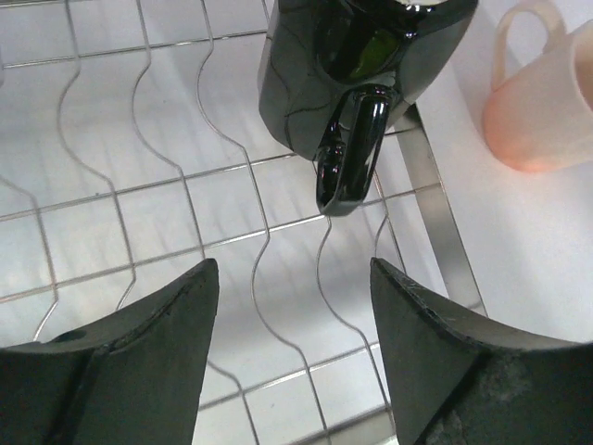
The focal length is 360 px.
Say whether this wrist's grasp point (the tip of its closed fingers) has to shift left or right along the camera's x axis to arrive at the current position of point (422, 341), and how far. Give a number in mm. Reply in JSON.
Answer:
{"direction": "right", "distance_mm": 32}

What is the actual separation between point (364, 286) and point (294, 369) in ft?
0.254

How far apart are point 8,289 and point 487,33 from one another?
1.405 feet

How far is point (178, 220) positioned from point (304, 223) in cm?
8.9

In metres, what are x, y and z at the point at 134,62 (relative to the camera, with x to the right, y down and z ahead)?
(-0.119, -0.117, 0.260)

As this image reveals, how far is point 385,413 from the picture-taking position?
0.839 feet

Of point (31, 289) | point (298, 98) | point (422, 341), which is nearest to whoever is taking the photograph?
point (422, 341)

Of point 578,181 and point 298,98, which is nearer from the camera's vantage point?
point 298,98

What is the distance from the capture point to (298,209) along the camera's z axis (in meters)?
0.268

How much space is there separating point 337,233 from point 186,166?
0.393ft

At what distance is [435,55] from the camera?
0.435ft

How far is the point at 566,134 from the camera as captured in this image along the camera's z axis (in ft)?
0.790

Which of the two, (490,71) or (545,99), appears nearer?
(545,99)

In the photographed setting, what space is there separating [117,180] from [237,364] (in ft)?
0.492

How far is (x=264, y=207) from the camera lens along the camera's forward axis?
0.862 ft

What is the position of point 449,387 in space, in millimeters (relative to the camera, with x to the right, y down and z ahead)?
(31, 33, 73)

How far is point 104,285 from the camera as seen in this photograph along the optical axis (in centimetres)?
23.4

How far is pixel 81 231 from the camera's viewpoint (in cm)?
23.6

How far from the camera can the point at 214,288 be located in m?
0.141

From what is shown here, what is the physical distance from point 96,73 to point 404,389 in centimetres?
27.6

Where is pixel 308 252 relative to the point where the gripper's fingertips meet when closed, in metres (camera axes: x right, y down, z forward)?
(0.009, 0.003, 0.115)

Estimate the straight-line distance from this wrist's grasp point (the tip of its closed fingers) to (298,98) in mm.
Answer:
80

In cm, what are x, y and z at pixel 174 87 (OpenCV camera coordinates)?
(-9.1, -9.9, 26.2)

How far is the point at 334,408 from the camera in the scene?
0.251 metres

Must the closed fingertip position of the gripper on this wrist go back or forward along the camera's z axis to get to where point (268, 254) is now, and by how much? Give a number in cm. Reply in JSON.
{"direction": "forward", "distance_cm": 10.9}

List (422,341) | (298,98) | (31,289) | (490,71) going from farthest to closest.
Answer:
1. (490,71)
2. (31,289)
3. (298,98)
4. (422,341)

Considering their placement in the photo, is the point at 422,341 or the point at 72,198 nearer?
the point at 422,341
